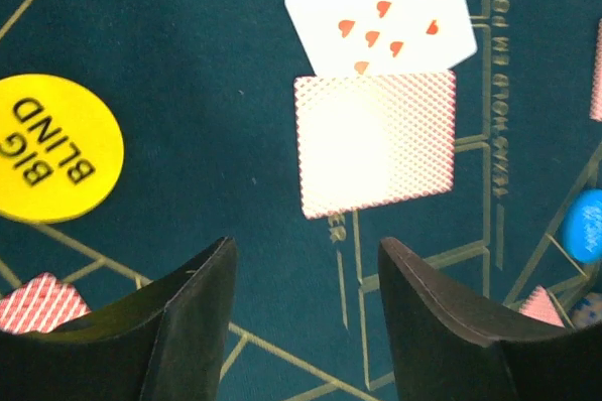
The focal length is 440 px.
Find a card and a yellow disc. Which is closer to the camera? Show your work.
Card: at (376, 143), depth ~ 21.1 cm
Yellow disc: at (37, 147), depth ~ 14.7 cm
Compare the depths: 14.7 < 21.1
Answer: yellow disc
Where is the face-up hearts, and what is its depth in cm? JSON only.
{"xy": [385, 16], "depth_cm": 20.0}
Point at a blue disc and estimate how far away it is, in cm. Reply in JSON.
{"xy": [591, 226], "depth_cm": 29.1}
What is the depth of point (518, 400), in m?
0.056
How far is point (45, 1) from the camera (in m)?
0.144
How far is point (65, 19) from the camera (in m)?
0.148
